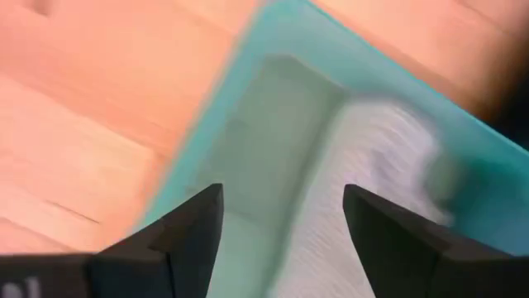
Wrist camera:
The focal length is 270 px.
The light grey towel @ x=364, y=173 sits 9.2 centimeters from the gripper's fingertips.
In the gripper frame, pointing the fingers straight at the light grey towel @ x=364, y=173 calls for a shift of 5.7 centimeters to the right and 2.3 centimeters down.
